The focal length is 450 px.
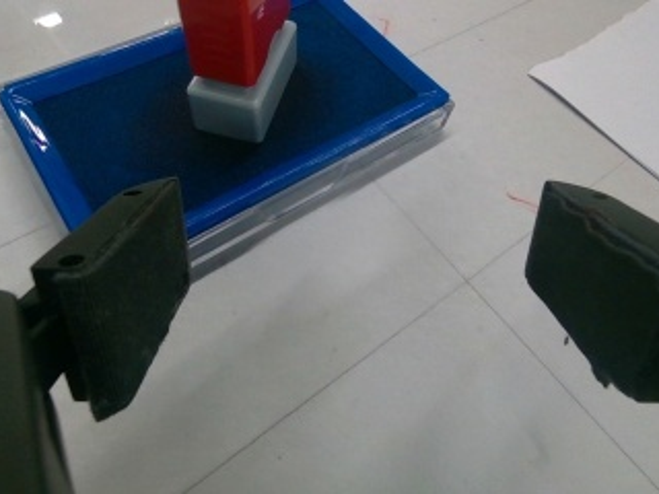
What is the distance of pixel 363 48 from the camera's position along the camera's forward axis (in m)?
0.174

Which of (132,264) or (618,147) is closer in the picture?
(132,264)

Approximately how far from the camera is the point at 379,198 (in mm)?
159

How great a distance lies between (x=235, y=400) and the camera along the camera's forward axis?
0.400ft

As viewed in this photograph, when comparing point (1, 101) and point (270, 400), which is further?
point (1, 101)

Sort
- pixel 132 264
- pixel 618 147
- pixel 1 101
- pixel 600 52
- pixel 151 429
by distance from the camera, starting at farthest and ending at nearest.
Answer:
pixel 600 52
pixel 618 147
pixel 1 101
pixel 151 429
pixel 132 264

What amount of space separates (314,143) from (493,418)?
10.0cm

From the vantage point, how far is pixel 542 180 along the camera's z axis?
0.554 ft

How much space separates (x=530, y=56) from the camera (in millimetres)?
203

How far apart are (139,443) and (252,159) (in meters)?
0.088

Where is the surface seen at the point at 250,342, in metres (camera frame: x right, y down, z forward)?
(-0.023, 0.028, 0.130)

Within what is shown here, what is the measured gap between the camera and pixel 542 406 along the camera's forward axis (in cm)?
12.8

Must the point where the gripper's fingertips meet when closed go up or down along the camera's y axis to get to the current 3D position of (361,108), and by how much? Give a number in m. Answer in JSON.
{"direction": "up", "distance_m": 0.045}

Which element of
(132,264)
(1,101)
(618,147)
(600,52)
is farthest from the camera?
(600,52)

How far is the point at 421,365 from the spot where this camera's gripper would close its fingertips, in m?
0.051

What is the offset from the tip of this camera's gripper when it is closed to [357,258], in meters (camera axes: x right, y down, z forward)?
(0.004, 0.008, 0.039)

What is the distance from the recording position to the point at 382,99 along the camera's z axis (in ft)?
0.530

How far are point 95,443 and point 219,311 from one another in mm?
46

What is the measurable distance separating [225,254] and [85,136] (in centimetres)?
5.9

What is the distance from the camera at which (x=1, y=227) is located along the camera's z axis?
0.141 metres

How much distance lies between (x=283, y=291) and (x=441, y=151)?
3.28 inches

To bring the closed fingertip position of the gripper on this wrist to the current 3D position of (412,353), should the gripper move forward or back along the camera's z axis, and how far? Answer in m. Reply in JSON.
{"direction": "forward", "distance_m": 0.025}

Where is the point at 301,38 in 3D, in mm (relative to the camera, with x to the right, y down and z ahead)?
(-11, -82, 175)

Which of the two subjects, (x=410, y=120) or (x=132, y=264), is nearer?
(x=132, y=264)

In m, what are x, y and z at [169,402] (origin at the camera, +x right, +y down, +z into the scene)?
(-0.043, 0.042, 0.120)

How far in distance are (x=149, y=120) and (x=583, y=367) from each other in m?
0.159

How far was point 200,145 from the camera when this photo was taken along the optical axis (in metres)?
0.145
